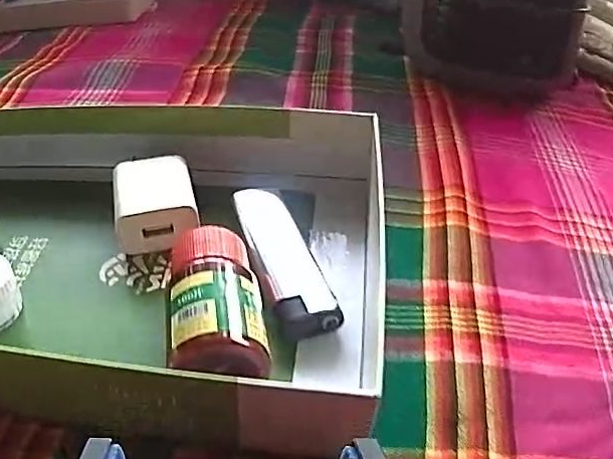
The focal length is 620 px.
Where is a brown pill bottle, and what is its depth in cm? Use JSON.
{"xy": [216, 304], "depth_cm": 18.4}
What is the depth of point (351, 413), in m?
0.162
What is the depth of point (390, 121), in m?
0.327
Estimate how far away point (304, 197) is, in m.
0.269
